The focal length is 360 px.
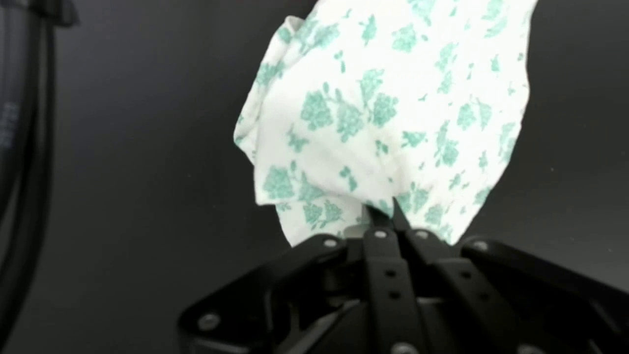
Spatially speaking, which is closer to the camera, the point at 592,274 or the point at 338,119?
the point at 338,119

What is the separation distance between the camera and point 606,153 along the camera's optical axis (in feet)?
0.786

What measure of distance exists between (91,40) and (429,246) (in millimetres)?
185

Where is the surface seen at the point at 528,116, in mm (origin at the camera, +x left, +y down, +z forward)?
(-130, -38, 221)

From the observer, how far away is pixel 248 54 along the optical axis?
19.0 centimetres

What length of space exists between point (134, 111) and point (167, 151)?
0.027m

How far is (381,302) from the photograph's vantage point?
0.086m

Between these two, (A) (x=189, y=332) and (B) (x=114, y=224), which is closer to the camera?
(A) (x=189, y=332)

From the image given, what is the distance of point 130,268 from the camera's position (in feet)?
0.789

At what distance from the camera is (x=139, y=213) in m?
0.223

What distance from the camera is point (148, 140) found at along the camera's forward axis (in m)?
0.204

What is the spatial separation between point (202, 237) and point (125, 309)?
0.084 m

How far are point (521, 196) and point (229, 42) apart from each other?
212 mm

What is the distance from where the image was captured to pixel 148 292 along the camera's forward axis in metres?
0.251

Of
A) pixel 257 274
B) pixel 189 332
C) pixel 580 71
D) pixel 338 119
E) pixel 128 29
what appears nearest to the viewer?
pixel 189 332

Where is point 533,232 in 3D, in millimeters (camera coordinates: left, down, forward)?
(-158, 39, 263)

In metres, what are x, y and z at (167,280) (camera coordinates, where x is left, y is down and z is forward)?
(0.102, 0.070, 0.248)

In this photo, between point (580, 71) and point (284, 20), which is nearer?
point (284, 20)

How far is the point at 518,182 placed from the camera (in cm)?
24.2

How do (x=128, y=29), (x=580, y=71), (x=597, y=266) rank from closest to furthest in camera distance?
(x=128, y=29) → (x=580, y=71) → (x=597, y=266)

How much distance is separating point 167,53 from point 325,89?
97 millimetres

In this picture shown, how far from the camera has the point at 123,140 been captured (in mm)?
203

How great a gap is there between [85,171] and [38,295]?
0.104 meters
